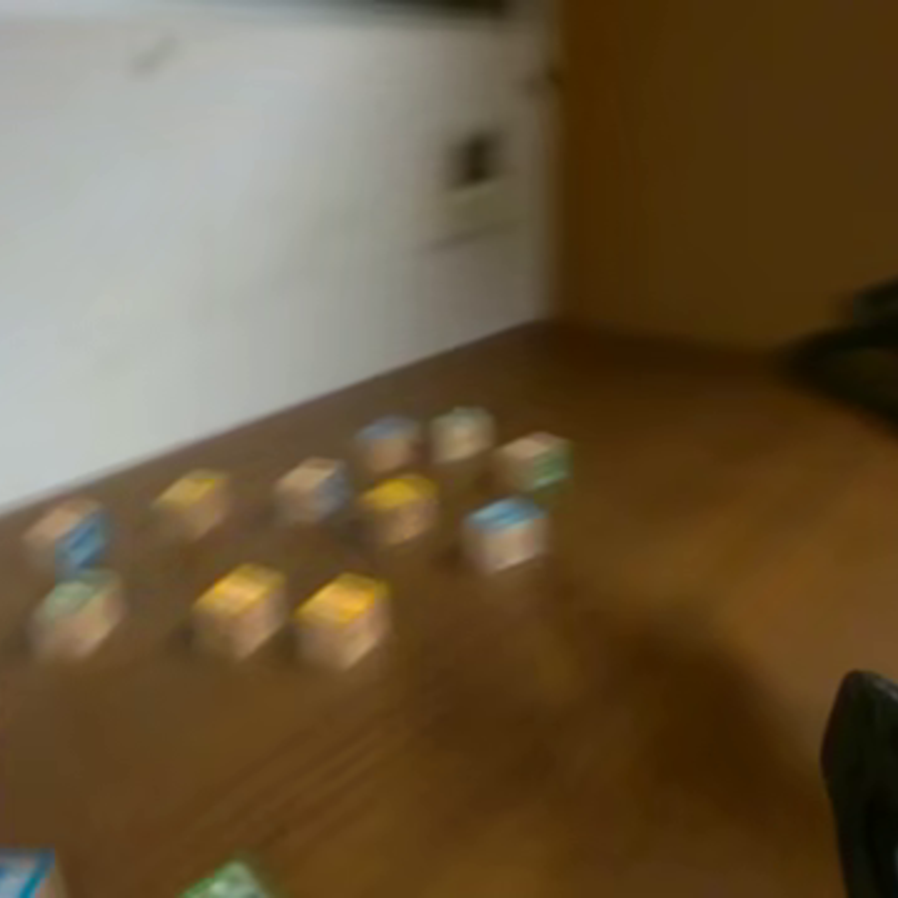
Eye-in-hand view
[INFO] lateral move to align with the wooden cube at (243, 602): left 7.5 cm
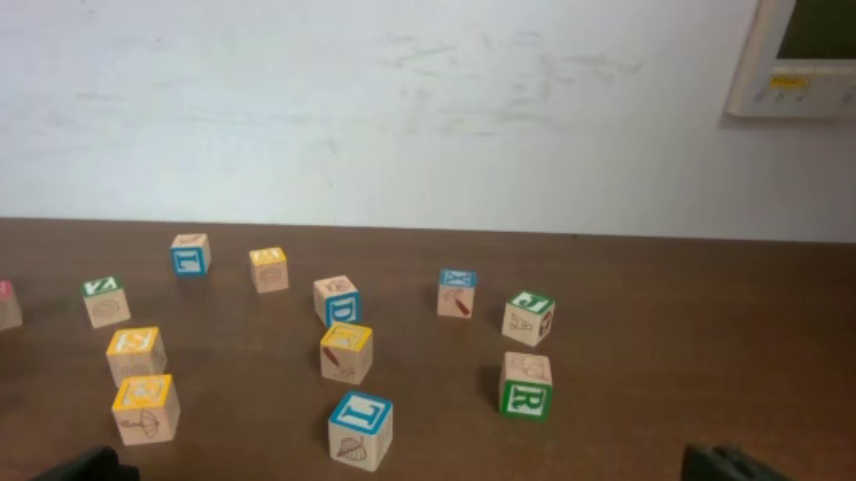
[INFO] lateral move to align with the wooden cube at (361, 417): left 1.2 cm
